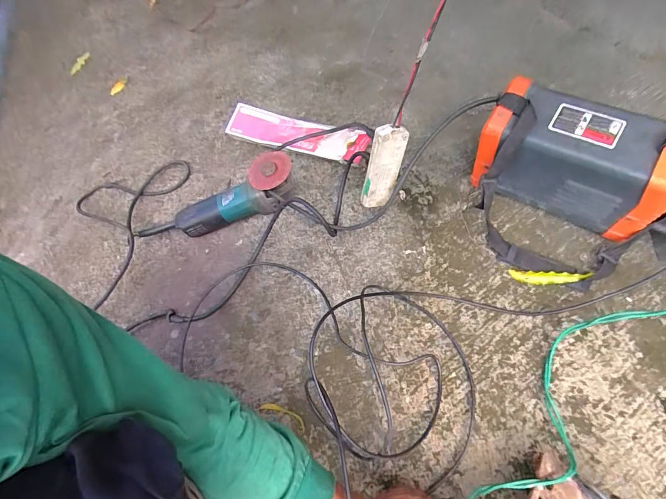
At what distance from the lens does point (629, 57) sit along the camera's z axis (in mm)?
739

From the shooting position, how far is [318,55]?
90.9cm

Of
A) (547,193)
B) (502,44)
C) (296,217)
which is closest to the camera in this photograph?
(547,193)

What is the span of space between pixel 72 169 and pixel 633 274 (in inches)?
50.13

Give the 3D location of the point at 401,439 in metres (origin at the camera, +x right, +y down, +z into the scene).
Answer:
(0.099, 0.274, 0.525)

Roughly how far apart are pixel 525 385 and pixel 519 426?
0.182 ft

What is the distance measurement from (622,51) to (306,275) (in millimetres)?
793

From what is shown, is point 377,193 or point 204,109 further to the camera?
point 204,109

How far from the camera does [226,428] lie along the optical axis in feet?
1.240

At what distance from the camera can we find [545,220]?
621mm

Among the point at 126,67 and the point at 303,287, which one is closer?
the point at 303,287

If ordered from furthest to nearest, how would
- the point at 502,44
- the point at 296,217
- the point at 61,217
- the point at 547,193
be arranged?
1. the point at 61,217
2. the point at 502,44
3. the point at 296,217
4. the point at 547,193

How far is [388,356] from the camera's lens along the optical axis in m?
0.573

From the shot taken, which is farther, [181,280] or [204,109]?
[204,109]

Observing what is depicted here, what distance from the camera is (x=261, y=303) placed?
670 millimetres

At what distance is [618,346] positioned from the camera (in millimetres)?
523

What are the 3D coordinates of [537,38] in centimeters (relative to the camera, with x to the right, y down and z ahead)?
(44.6, -46.2, 79.4)

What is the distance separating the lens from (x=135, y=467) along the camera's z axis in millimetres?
206

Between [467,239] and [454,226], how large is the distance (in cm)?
3.2

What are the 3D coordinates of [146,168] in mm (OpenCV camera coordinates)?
(-465, -201, 903)

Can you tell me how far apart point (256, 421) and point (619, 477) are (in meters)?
0.468

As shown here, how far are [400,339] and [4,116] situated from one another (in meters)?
1.512

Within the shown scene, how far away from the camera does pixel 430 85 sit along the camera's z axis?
0.798m
